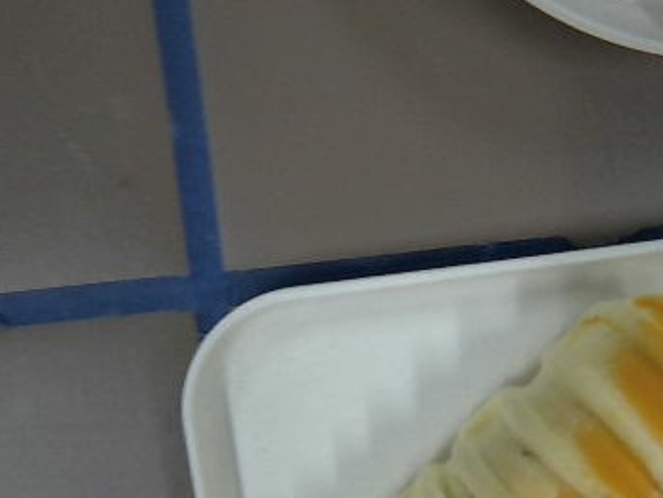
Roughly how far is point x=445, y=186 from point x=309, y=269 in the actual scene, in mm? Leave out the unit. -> 45
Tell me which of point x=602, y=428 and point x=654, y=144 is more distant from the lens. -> point x=654, y=144
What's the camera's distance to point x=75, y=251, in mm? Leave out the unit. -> 257
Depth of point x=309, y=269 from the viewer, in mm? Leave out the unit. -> 255
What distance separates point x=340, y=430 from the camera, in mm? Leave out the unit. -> 255
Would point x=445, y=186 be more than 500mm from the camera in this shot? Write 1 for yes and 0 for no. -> 0
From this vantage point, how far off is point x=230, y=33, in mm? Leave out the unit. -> 250
